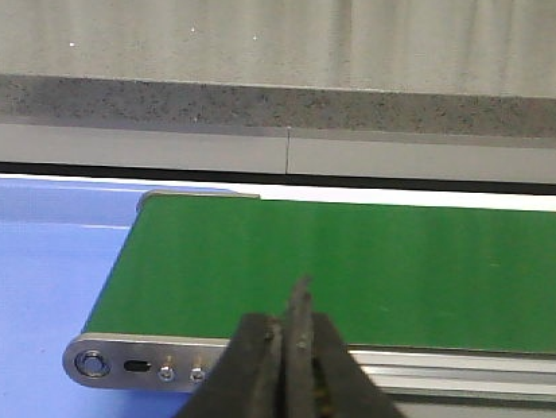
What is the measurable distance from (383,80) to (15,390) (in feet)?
1.34

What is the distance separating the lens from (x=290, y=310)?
124 millimetres

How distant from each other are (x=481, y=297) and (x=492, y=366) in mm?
50

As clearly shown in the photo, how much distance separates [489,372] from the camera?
30.3 centimetres

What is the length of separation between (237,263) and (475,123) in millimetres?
322

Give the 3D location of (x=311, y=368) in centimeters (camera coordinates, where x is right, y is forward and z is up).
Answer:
(0.5, 9.7, -2.3)

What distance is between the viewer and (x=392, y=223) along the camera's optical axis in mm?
413

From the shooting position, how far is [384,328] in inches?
12.40

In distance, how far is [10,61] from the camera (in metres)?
0.61

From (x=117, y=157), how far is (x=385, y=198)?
0.25 meters

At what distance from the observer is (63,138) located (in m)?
0.61

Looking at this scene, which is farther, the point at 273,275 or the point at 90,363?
the point at 273,275

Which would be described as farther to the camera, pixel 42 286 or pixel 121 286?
pixel 42 286

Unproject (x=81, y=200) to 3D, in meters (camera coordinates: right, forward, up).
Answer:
(-0.154, 0.522, 0.007)

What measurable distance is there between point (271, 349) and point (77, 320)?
1.113 ft

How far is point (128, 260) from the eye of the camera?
360mm

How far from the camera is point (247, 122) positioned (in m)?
0.59

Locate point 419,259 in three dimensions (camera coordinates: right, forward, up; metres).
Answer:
(0.081, 0.375, -0.029)

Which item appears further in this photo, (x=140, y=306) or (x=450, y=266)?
(x=450, y=266)

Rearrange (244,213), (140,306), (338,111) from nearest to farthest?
(140,306) < (244,213) < (338,111)

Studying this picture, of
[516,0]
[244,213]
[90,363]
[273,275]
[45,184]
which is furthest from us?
[516,0]

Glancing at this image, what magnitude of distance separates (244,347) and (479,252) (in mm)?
305

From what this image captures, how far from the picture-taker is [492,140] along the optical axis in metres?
0.61
